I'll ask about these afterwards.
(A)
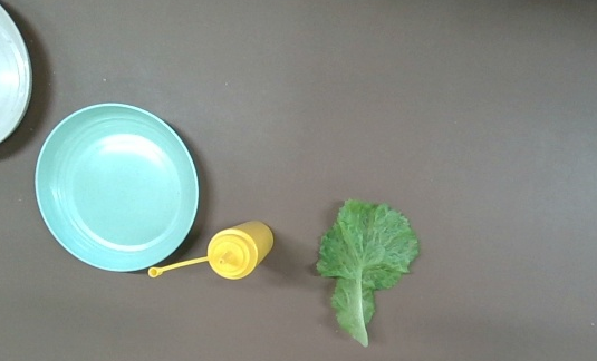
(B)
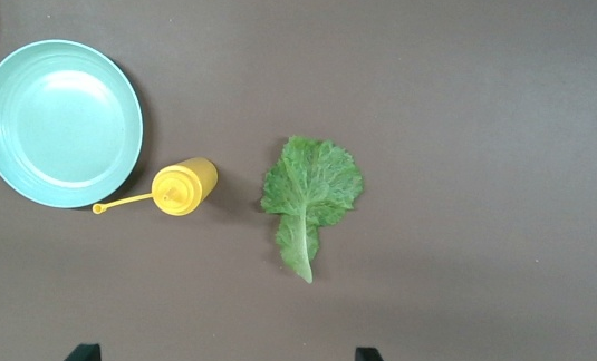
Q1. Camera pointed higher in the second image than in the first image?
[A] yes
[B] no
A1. B

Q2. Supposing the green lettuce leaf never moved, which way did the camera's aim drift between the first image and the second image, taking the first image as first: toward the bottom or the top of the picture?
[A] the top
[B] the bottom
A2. B

